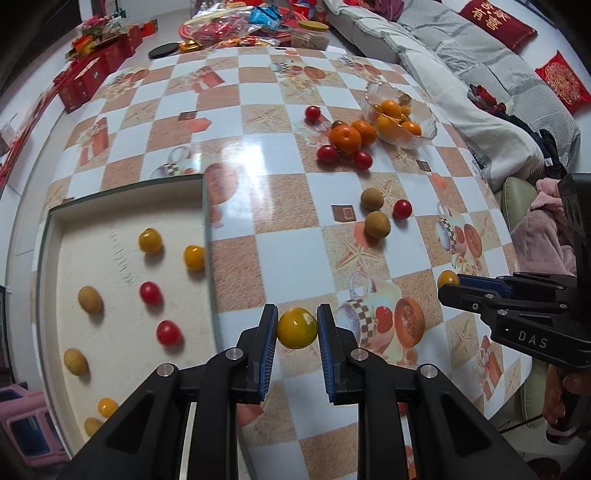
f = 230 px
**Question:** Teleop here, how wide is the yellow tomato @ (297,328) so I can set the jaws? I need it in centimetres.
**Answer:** Around 2.1 centimetres.

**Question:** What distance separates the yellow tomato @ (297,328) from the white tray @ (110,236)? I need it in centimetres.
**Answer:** Around 20.7 centimetres.

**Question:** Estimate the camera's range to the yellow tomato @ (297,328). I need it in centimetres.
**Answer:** Around 10.7 centimetres.

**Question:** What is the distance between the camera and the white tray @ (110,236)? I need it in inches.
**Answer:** Around 6.8 inches.

